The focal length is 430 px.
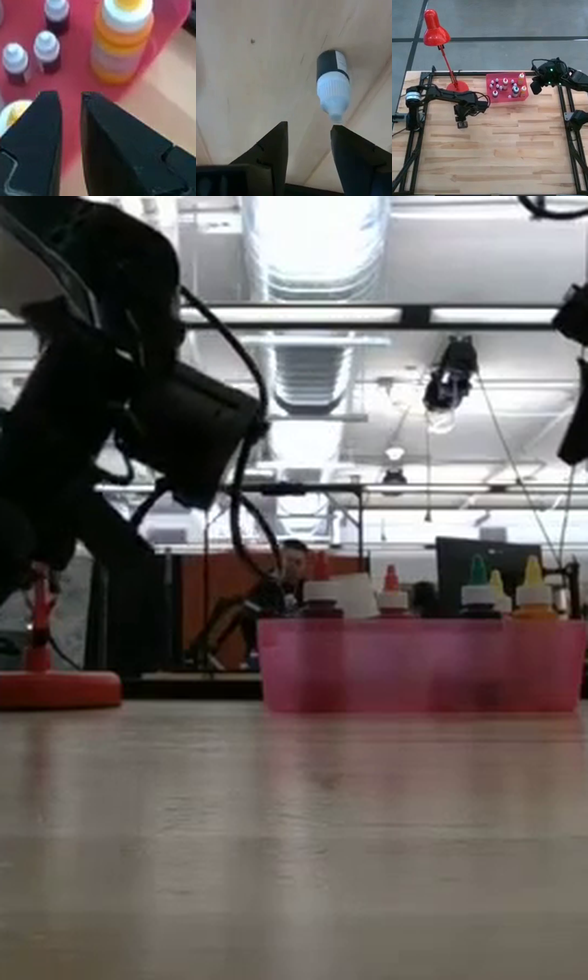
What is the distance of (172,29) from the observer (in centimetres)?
27.9

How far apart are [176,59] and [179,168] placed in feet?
0.892

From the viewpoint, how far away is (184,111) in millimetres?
326

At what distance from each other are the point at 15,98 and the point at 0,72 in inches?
0.95

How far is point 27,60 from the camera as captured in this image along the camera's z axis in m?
0.298

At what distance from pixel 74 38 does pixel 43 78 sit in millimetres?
41

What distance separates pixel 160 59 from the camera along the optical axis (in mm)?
337

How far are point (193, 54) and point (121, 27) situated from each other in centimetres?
11.3

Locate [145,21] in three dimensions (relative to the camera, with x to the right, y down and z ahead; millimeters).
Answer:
(26, -43, 244)

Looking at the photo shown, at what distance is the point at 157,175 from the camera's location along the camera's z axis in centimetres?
7.1

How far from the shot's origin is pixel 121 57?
0.275 meters

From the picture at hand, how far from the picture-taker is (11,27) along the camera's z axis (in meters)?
0.336

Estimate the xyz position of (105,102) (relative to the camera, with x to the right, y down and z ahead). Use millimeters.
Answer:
(1, 1, 103)

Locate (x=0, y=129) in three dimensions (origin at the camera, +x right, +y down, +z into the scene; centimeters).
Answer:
(-4.9, 1.6, 21.7)

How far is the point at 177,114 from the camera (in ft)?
1.065

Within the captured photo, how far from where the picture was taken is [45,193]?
0.064 metres

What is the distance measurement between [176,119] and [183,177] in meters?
0.257
